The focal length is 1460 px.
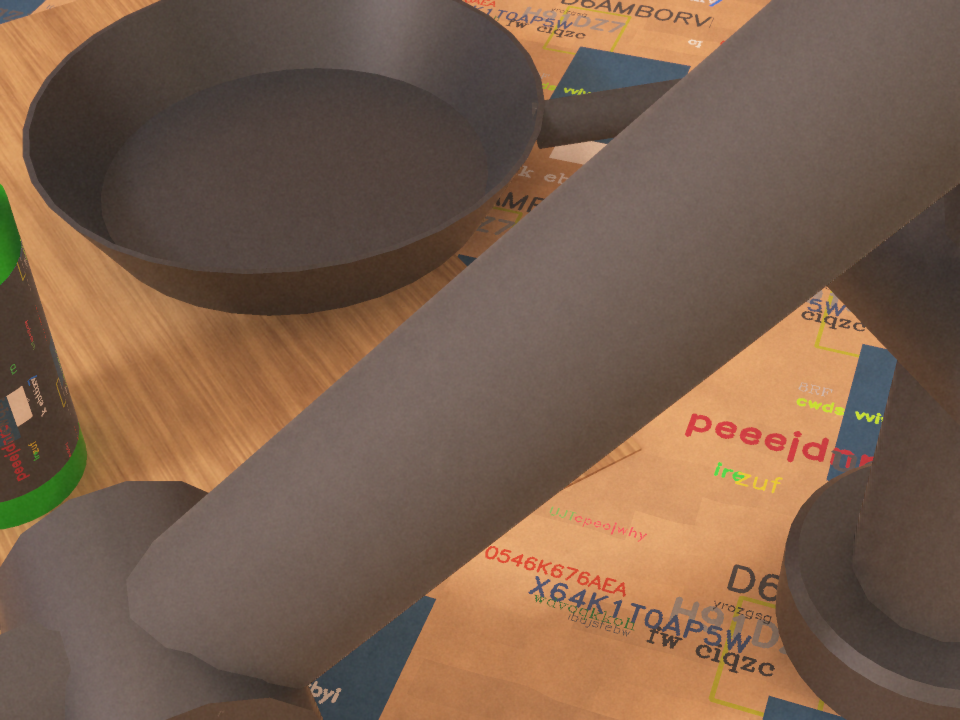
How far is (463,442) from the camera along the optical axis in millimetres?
361

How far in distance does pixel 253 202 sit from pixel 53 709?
0.339 m

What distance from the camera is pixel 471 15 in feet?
2.402

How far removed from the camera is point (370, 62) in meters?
0.766

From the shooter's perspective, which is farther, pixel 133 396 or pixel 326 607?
pixel 133 396

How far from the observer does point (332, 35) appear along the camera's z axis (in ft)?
2.516

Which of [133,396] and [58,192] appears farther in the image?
[58,192]

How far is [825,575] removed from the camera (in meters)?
0.489

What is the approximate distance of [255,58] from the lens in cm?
76.7

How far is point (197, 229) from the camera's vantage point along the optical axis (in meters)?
0.678

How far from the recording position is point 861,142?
318 mm

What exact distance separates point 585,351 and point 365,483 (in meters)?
0.068

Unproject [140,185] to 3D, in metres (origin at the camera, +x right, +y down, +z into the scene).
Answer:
(-0.163, -0.084, 0.703)

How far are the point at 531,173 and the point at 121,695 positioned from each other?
0.386m

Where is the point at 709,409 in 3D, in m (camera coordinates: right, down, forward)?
(0.093, 0.020, 0.595)

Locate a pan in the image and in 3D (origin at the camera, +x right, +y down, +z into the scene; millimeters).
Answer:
[296,143], at (-91, -107, 724)

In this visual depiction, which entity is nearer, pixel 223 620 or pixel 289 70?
pixel 223 620

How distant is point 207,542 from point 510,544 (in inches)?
6.84
